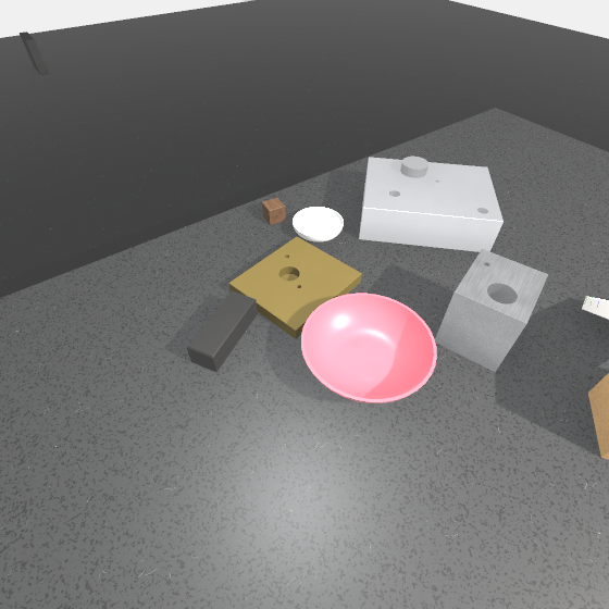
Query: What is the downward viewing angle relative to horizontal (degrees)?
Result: 48 deg
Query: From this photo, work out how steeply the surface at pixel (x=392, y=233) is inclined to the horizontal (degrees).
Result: 90 deg
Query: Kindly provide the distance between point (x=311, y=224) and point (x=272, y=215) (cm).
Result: 6 cm
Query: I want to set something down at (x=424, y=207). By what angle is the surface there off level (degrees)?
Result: 0 deg
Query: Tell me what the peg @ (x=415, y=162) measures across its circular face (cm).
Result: 4 cm
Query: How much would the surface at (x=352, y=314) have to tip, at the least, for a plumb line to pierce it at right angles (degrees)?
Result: 45 deg
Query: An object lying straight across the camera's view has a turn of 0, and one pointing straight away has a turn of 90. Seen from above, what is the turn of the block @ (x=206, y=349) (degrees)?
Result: 66 deg
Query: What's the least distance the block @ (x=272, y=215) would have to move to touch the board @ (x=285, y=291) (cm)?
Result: 6 cm
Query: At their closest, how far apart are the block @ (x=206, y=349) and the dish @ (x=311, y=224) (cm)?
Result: 14 cm
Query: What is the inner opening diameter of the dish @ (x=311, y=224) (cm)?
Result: 7 cm
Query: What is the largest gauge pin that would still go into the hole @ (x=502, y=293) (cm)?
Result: 3 cm
